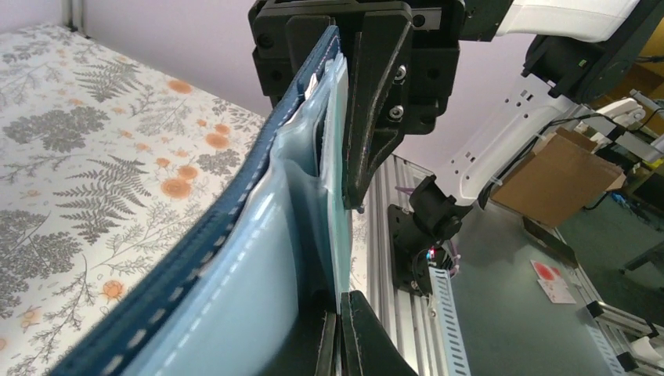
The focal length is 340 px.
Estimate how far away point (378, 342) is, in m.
0.063
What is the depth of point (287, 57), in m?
0.165
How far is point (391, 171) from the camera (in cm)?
80.3
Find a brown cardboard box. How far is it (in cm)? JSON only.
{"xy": [561, 176], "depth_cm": 85.6}
